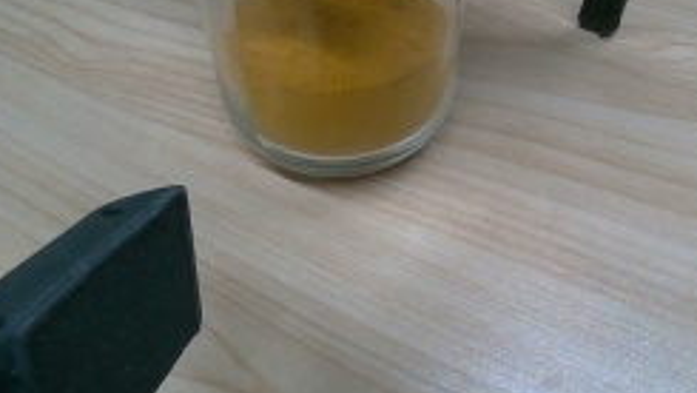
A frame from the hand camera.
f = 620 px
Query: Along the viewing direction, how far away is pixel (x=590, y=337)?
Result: Depth: 13.9 centimeters.
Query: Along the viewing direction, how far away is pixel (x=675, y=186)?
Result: Depth: 16.7 centimeters.
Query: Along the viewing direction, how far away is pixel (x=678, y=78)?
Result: Depth: 19.9 centimeters.
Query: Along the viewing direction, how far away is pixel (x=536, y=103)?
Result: Depth: 19.2 centimeters.
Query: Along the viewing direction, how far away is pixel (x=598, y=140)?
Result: Depth: 18.0 centimeters.
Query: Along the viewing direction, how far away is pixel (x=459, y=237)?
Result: Depth: 15.9 centimeters.
